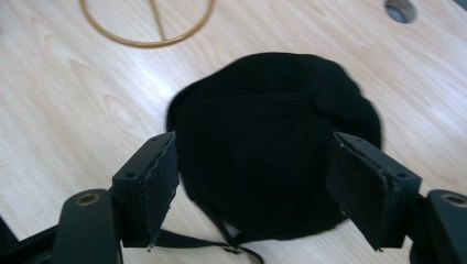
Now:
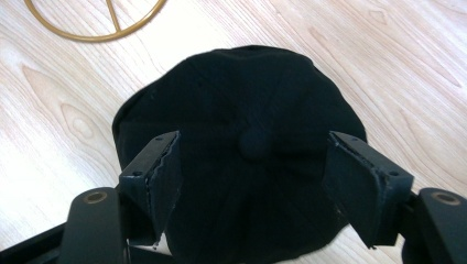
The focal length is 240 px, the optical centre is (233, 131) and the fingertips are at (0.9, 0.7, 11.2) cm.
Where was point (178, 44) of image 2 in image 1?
[215, 56]
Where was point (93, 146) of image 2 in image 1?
[133, 135]
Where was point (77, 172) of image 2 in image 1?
[115, 158]
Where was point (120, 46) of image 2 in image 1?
[164, 53]
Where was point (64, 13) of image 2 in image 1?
[116, 22]
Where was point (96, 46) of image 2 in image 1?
[142, 51]
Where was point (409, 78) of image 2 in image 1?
[395, 98]
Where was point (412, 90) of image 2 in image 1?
[398, 107]
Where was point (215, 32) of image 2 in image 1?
[245, 50]
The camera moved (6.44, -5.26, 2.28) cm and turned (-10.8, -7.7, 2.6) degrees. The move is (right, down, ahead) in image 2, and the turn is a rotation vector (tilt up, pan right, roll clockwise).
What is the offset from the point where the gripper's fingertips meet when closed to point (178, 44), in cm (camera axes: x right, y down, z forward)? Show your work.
Match in image 1: (215, 56)
Lens distortion: small
With the camera's turn undone = (215, 56) rotated by (10.8, 7.7, -2.6) degrees = (242, 3)
Disparity in x = 242 - 178 = 64 px
Pixels from centre = 242 - 233 = 9 px
Depth = (focal length · move right - pixels from centre · move ahead) / disparity = (240 · 6.44 - 9 · 2.28) / 64 = (1545.6 - 20.52) / 64 = 1525.08 / 64 = 23.8 cm
Right of the camera = (x - centre x) · depth / focal length = (178 - 233) · 23.8 / 240 = -5.5 cm
Down from the camera = (y - centre y) · depth / focal length = (44 - 131) · 23.8 / 240 = -8.6 cm
Offset = (right, down, depth) - fingertips = (-5.5, -8.6, 23.8) - (0.9, 0.7, 11.2) = (-6.4, -9.3, 12.6) cm
Would the fingertips close on that exact spot? no
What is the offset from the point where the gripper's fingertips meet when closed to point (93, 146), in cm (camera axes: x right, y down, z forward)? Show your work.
Match in image 1: (133, 135)
Lens distortion: small
With the camera's turn undone = (133, 135) rotated by (10.8, 7.7, -2.6) degrees = (167, 94)
Disparity in x = 167 - 93 = 74 px
Pixels from centre = 167 - 233 = -66 px
Depth = (focal length · move right - pixels from centre · move ahead) / disparity = (240 · 6.44 - (-66) · 2.28) / 74 = (1545.6 - (-150.48)) / 74 = 1696.08 / 74 = 22.9 cm
Right of the camera = (x - centre x) · depth / focal length = (93 - 233) · 22.9 / 240 = -13.4 cm
Down from the camera = (y - centre y) · depth / focal length = (146 - 131) · 22.9 / 240 = 1.4 cm
Offset = (right, down, depth) - fingertips = (-13.4, 1.4, 22.9) - (0.9, 0.7, 11.2) = (-14.3, 0.7, 11.7) cm
Would the fingertips close on that exact spot? no
